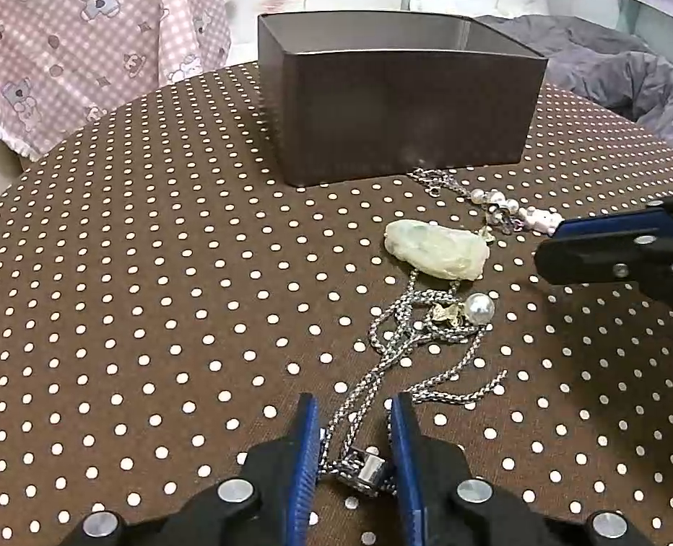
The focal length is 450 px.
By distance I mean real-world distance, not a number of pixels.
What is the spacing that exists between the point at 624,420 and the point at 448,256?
90 mm

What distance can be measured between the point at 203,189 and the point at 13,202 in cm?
11.8

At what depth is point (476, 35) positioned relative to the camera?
0.834 feet

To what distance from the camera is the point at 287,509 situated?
0.074 m

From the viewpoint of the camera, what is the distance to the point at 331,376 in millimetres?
137

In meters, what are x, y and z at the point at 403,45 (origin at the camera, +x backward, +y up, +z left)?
(-0.264, 0.150, -0.042)

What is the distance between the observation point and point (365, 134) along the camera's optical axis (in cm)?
20.3

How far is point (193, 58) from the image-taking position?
76.8 cm

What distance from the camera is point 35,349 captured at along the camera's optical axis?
13.6cm

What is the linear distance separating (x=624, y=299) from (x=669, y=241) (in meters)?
0.065

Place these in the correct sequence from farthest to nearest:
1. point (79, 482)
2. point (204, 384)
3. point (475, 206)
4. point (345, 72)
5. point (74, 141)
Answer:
1. point (74, 141)
2. point (475, 206)
3. point (345, 72)
4. point (204, 384)
5. point (79, 482)

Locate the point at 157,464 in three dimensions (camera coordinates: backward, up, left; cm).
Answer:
(-11.1, -5.4, 5.1)

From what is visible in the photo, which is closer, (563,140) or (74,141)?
(74,141)

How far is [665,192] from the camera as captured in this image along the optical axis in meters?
0.246

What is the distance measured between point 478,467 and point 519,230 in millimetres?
120

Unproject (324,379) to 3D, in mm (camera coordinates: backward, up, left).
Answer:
(-136, -33, 4)

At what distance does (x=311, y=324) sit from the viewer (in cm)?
15.2

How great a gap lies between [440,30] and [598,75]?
40.39 inches

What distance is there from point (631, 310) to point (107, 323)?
213 mm

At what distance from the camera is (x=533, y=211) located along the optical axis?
198 millimetres

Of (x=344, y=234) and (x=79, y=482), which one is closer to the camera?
(x=79, y=482)

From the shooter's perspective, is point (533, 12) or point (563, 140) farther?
point (533, 12)

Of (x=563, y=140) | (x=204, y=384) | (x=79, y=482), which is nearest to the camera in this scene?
(x=79, y=482)
